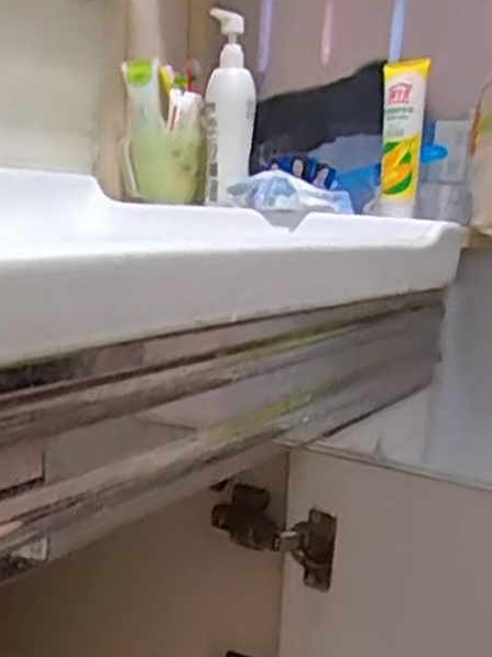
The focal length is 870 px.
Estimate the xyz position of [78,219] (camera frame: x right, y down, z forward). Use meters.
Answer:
(-0.198, -0.127, 1.025)

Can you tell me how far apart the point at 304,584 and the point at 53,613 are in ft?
0.941

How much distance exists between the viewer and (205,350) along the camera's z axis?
46.7 centimetres

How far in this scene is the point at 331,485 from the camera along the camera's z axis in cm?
59.0

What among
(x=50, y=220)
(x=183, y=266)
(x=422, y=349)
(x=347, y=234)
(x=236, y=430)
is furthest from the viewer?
(x=50, y=220)

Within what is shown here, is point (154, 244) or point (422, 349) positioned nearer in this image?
point (422, 349)

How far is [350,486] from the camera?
585 mm

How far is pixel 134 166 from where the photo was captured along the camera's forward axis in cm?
105.5

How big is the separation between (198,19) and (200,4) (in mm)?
17

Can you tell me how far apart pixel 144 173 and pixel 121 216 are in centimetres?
6.8

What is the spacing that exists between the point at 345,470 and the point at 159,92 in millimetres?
618

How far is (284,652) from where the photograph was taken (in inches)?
25.06

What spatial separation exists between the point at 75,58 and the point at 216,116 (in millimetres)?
177

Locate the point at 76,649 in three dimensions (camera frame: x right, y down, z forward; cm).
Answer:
(-15.6, 29.6, 77.0)

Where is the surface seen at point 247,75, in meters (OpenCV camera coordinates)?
(0.000, -0.281, 0.996)

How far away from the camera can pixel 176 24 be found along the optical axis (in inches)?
45.93

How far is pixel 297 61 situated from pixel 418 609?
802 millimetres

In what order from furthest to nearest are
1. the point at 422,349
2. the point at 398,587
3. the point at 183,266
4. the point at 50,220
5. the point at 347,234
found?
the point at 50,220
the point at 347,234
the point at 422,349
the point at 398,587
the point at 183,266

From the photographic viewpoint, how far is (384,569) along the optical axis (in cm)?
58.7

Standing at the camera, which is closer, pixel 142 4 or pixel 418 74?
pixel 418 74

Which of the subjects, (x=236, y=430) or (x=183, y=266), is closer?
(x=183, y=266)

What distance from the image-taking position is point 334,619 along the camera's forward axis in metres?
0.611

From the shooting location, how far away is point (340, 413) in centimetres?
64.5
